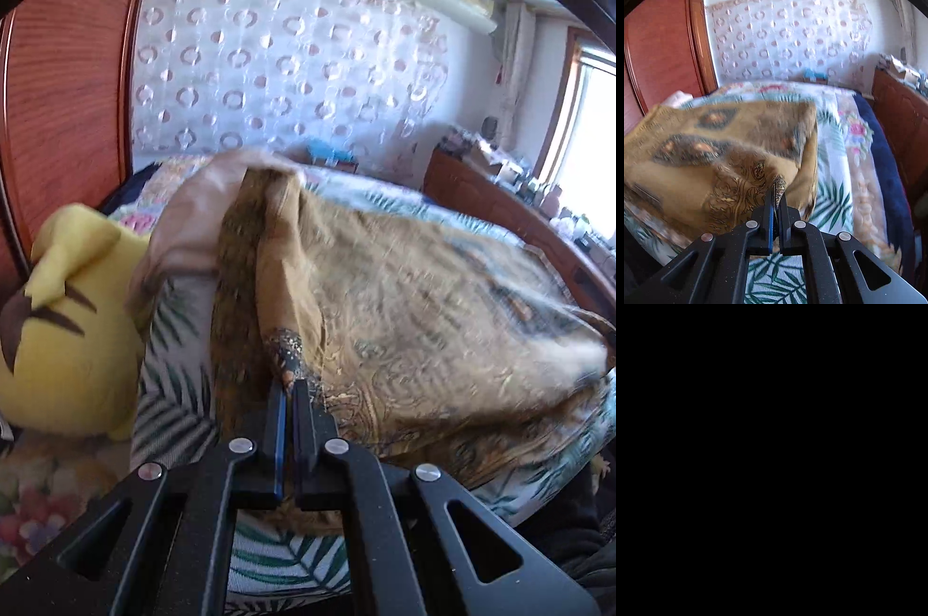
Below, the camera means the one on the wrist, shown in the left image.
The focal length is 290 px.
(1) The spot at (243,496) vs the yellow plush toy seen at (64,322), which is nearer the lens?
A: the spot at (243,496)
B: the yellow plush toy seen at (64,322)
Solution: A
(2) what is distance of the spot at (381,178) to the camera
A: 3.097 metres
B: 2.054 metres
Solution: B
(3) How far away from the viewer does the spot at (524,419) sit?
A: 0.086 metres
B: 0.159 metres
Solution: B
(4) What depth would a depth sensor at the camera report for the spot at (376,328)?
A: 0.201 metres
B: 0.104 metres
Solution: A
